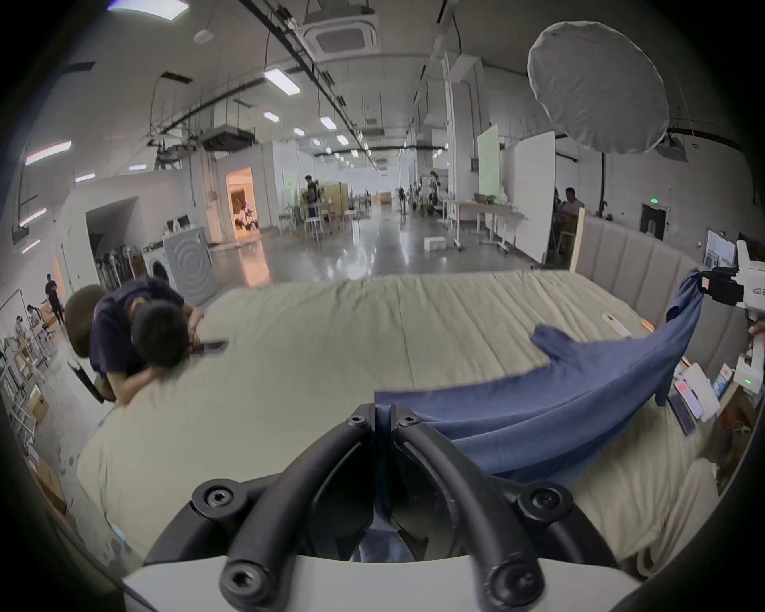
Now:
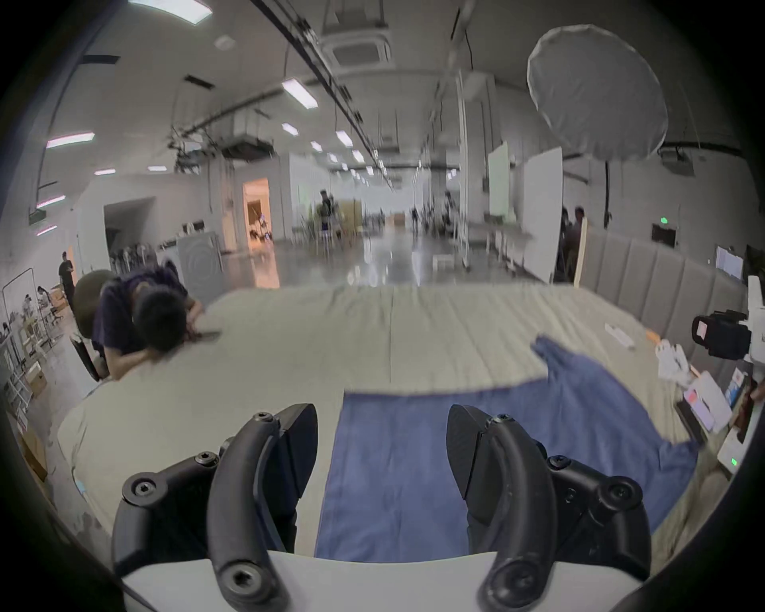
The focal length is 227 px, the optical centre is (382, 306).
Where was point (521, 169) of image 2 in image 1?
[511, 150]
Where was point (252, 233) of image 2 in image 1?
[238, 223]
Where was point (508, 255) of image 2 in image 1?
[499, 234]
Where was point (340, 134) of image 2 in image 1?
[323, 119]
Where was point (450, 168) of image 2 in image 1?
[436, 148]
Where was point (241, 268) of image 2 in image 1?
[229, 259]
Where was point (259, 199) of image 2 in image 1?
[242, 189]
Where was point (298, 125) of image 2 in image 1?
[280, 112]
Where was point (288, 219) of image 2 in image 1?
[274, 206]
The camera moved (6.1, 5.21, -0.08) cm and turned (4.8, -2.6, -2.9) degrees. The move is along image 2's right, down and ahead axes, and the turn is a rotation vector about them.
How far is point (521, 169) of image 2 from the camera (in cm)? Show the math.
In image 1: (511, 150)
Lens distortion: too large to triangulate
Depth by eye ≈ 285.0 cm
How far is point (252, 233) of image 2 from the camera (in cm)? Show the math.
In image 1: (238, 223)
Lens distortion: too large to triangulate
Depth by eye ≈ 647.1 cm
